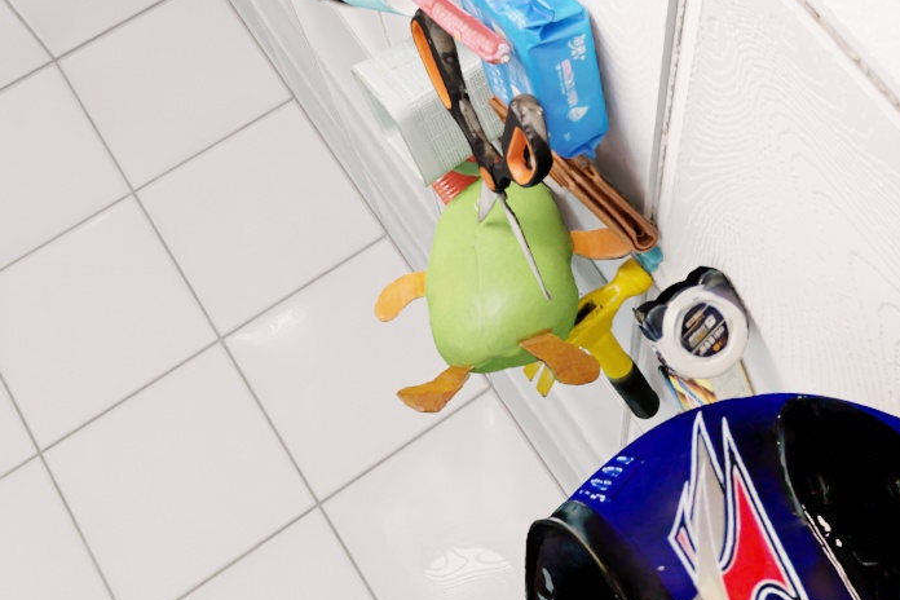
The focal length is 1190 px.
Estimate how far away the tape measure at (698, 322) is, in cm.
78.6
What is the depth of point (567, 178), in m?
0.856
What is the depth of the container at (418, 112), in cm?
96.8
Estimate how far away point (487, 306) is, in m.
0.895
